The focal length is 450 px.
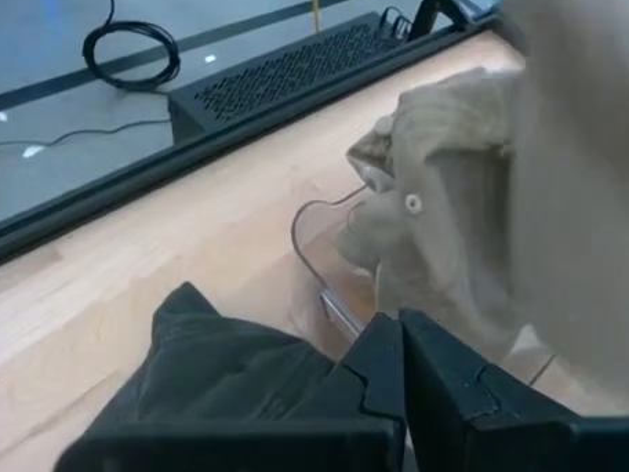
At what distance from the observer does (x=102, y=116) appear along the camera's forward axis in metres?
1.56

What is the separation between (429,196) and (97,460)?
0.20 m

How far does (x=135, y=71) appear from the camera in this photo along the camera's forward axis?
5.482 feet

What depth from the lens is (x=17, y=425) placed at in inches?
11.19

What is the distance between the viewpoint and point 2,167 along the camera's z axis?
1394 millimetres

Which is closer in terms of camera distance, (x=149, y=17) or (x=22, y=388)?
(x=22, y=388)

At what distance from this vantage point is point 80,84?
1629mm

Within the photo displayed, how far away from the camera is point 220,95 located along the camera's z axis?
34.58 inches

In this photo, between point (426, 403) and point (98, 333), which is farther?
point (98, 333)

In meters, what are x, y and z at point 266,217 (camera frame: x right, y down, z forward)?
(-0.041, -0.016, 0.397)

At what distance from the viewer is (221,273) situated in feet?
1.18

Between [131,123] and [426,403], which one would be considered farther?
[131,123]

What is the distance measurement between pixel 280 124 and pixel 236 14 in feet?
6.00

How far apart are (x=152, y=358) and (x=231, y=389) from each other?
0.05 m

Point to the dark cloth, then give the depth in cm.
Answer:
(232, 370), 27.9 cm

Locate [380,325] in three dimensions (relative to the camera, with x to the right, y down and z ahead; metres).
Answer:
(0.014, 0.019, 0.094)

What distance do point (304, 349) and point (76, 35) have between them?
1.91 metres

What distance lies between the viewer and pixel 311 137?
458mm
